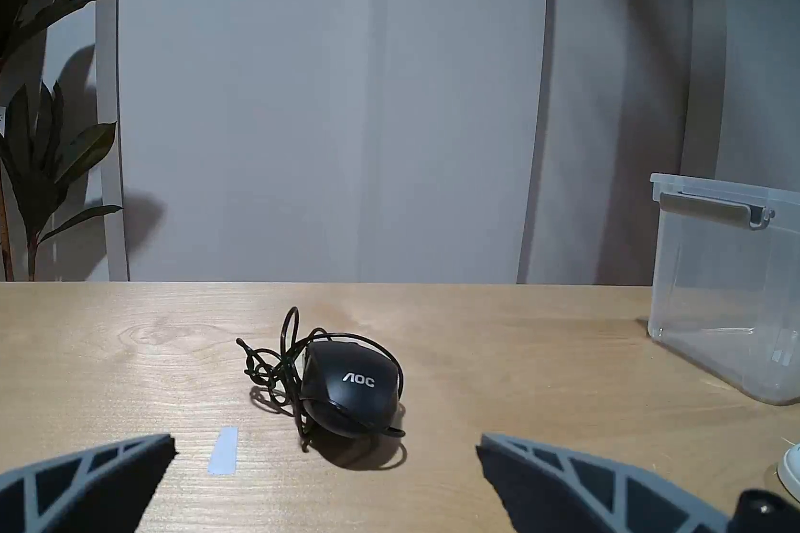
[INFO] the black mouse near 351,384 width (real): 0.054 meters
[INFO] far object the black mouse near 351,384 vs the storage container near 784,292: the storage container
